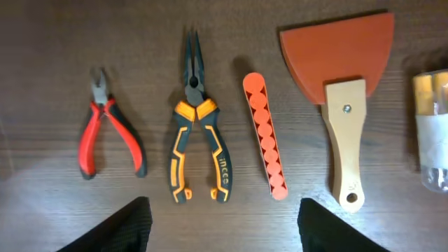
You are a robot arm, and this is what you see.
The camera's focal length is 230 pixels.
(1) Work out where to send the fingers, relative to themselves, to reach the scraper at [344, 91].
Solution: right: 107 mm; up: 15 mm; forward: 123 mm
